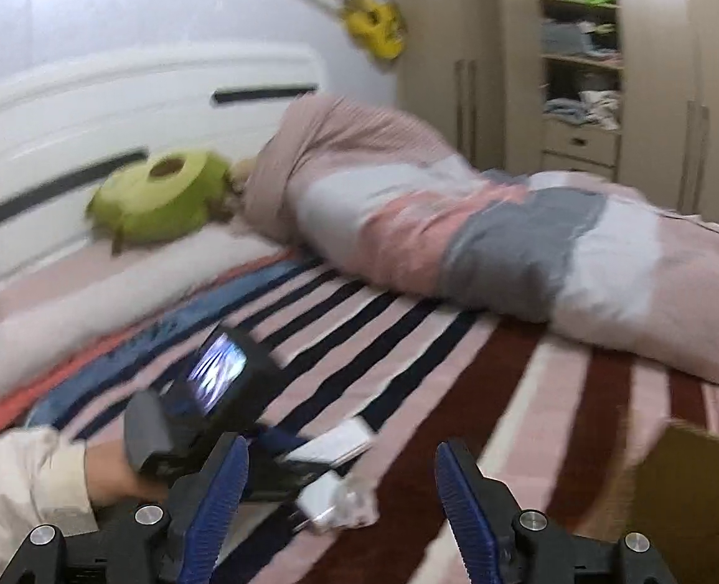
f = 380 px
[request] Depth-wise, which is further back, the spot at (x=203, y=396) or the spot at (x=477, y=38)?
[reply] The spot at (x=477, y=38)
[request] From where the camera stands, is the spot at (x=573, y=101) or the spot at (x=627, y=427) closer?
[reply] The spot at (x=627, y=427)
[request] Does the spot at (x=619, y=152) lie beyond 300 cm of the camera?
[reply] No
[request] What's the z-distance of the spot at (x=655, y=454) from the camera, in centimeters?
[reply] About 15.8 cm
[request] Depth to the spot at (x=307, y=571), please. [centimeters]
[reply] About 24.3 cm
